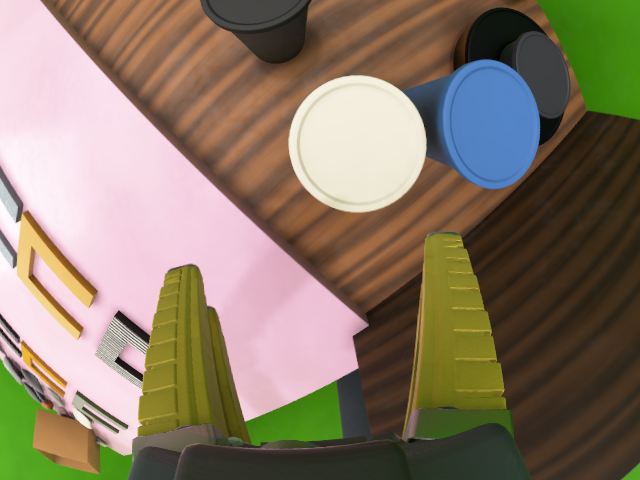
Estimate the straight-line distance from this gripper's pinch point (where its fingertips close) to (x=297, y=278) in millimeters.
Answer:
261

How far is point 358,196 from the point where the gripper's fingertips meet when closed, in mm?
66

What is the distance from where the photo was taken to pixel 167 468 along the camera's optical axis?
0.115 ft

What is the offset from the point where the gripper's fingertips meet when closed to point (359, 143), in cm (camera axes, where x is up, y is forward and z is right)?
(8.4, 1.2, 2.8)

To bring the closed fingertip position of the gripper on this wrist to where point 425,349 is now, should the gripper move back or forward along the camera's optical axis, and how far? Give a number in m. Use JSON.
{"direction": "back", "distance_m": 0.077}

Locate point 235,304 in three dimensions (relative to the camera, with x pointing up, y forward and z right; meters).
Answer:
(-0.108, 0.419, -0.142)

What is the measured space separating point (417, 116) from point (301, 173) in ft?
0.276

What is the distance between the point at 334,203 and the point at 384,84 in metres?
0.084

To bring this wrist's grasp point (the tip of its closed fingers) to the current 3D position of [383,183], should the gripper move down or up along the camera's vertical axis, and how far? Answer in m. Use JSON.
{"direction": "up", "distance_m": 0.061}

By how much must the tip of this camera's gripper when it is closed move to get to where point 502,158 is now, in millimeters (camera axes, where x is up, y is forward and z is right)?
(82, 8, 135)

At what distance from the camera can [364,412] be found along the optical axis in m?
0.679

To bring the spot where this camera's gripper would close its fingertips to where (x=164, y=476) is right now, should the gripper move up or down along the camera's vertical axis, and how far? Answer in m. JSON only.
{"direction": "down", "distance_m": 0.027}

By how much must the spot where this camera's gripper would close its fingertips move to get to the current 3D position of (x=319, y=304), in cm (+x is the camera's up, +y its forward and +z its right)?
(-8.3, 28.0, 0.3)

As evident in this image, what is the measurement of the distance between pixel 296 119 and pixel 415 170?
84mm

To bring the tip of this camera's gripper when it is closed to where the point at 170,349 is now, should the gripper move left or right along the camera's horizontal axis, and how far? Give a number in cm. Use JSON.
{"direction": "left", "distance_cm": 4.8}

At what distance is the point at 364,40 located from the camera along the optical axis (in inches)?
11.37

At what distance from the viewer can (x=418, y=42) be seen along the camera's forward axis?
0.946ft

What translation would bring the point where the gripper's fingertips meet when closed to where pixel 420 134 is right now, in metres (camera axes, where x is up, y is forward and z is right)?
(0.092, 0.009, 0.069)

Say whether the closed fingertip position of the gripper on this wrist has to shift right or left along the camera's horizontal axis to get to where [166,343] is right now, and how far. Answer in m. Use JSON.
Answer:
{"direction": "left", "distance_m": 0.051}

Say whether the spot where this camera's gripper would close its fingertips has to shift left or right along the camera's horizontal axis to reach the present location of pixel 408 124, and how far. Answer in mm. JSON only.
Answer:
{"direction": "right", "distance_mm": 61}
